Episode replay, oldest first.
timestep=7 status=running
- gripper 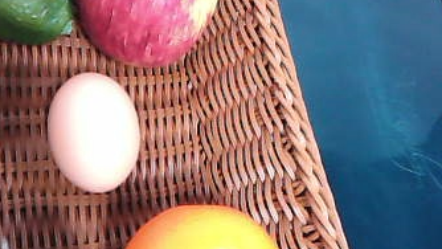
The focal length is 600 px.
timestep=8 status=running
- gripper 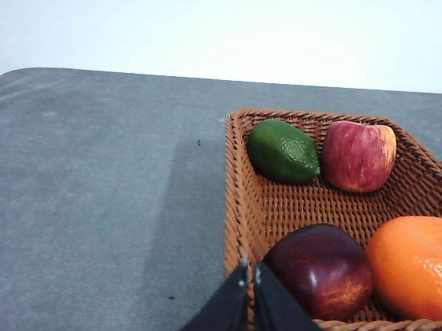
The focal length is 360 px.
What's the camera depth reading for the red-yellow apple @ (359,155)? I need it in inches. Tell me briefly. Maybe 13.1 inches.
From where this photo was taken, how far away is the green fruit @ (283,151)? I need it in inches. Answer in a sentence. I'd estimate 13.8 inches.
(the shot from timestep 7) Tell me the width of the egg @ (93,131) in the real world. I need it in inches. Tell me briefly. Approximately 1.7 inches.
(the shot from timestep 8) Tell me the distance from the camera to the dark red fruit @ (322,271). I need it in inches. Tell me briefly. Around 7.9 inches.
